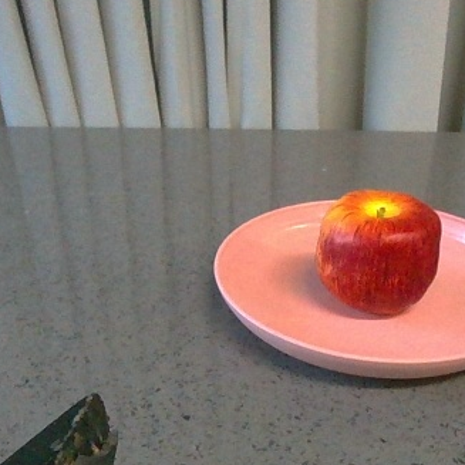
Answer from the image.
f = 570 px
Q1. Is the apple @ 378,239 left or right of the gripper, and by how much?
A1. Just about 4.0 cm to the right.

Q2. what is distance of the apple @ 378,239 to the camera
A2. It's about 29.8 cm away.

